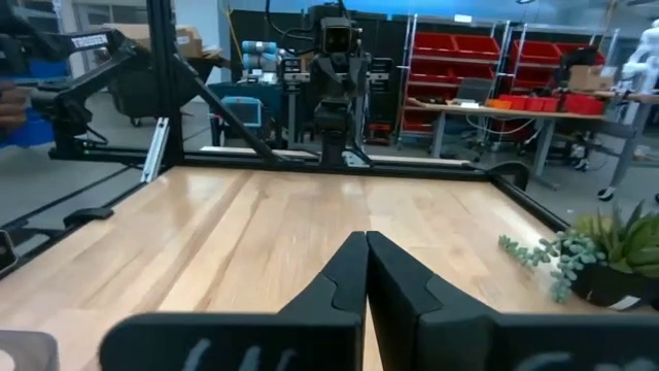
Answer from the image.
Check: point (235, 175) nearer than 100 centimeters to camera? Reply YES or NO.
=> YES
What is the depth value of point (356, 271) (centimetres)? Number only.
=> 7
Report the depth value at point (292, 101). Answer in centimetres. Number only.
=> 273
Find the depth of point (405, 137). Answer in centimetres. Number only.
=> 377
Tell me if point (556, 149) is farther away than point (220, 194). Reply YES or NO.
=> YES
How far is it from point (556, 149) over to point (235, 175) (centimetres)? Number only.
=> 414
